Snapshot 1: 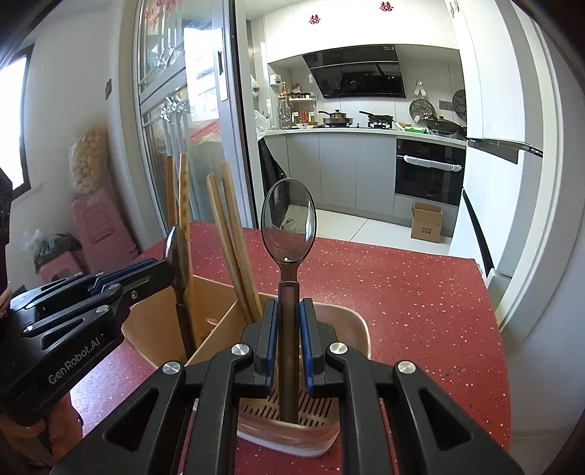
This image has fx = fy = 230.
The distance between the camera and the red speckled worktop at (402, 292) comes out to 12.3 inches.
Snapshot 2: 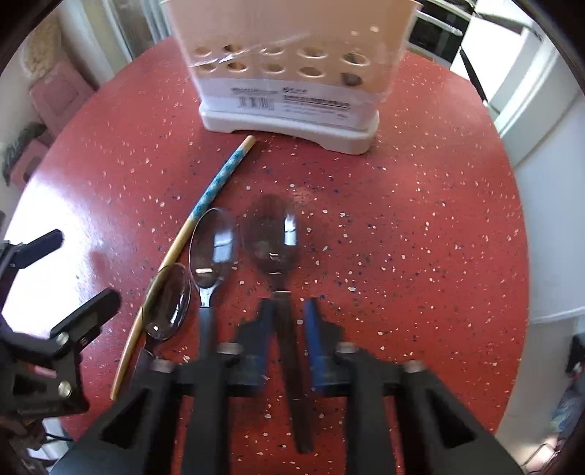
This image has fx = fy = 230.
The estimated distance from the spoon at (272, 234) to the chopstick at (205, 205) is 2.1 inches.
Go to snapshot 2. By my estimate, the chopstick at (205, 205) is 5.8 inches from the camera.
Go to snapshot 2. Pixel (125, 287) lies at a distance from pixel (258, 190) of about 4.8 inches.
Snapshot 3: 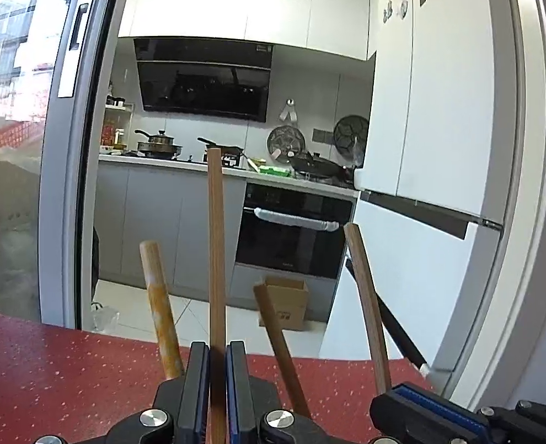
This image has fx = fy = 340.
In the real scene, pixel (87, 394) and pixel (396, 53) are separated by 48.7 inches, point to point.
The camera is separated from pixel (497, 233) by 17.9 inches.
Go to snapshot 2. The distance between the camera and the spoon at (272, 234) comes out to 5.7 inches.
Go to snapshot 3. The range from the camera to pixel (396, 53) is 40.2 inches.
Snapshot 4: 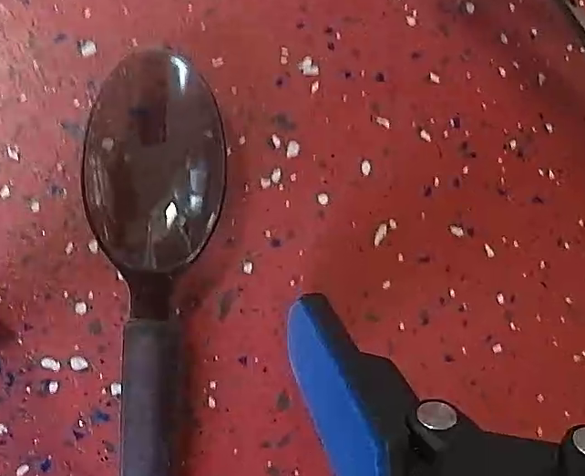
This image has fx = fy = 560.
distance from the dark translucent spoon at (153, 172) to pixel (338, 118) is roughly 2.3 inches
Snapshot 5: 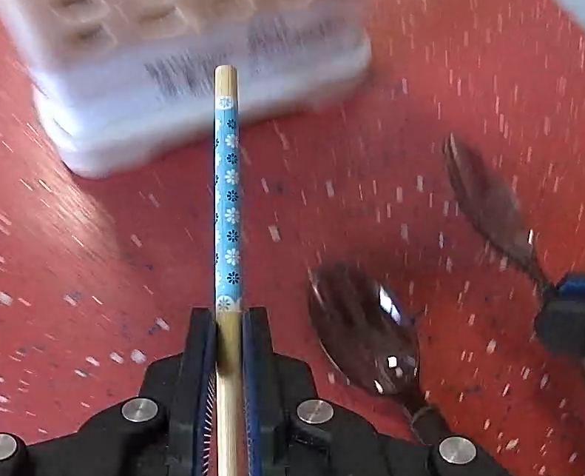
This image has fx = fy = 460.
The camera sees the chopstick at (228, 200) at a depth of 5.0 inches.
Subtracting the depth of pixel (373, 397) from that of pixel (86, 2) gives -1.9 inches.
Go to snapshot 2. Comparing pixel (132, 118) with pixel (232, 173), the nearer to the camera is pixel (232, 173).
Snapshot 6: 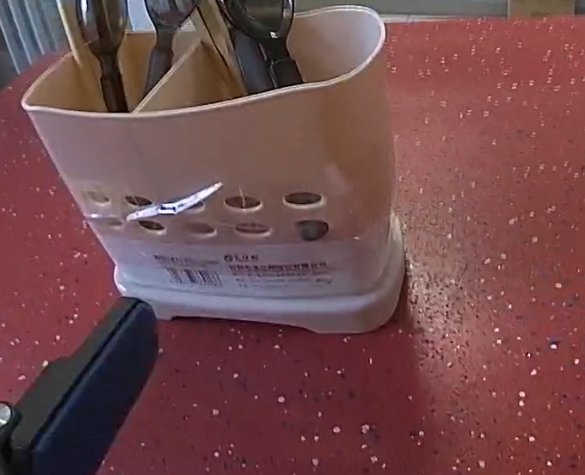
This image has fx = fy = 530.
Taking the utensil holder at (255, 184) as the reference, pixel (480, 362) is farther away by 1.2 inches.
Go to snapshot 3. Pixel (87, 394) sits 12.0 inches from the camera.
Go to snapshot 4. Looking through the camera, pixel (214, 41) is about 6.2 inches away.
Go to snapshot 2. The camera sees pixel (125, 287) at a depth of 5.3 inches.
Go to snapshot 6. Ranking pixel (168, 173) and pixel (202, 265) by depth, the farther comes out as pixel (202, 265).
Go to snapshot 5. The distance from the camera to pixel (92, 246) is 7.0 inches.
